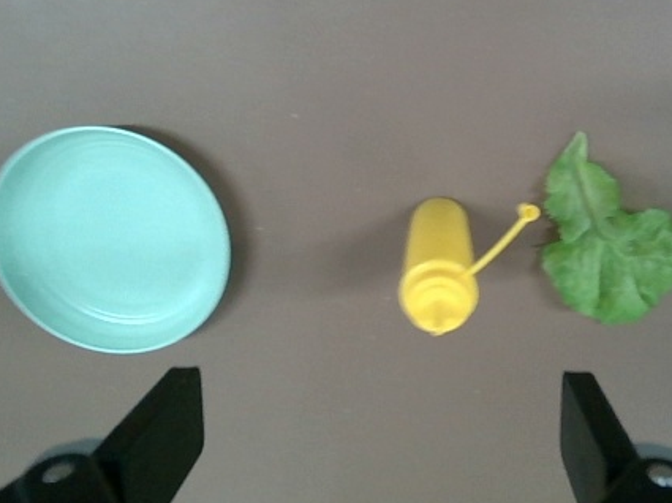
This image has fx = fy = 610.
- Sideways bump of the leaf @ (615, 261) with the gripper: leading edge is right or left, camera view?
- right
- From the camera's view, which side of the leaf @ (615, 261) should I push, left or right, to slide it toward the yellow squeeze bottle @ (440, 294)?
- right
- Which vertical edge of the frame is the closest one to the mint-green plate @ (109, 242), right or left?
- left
